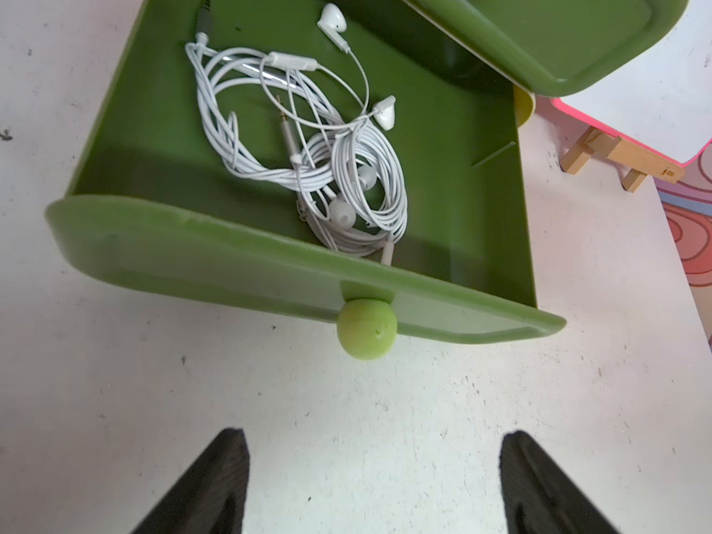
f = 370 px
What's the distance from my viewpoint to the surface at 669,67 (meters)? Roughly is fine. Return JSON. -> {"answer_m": 0.30}
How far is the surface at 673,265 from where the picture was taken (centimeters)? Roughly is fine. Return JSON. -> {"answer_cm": 47}
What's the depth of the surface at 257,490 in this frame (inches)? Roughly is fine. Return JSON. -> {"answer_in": 6}
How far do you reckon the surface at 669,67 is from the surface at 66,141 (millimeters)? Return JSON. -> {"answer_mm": 435}
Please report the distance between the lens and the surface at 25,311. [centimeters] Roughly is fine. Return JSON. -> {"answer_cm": 13}
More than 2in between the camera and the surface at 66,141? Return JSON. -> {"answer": true}
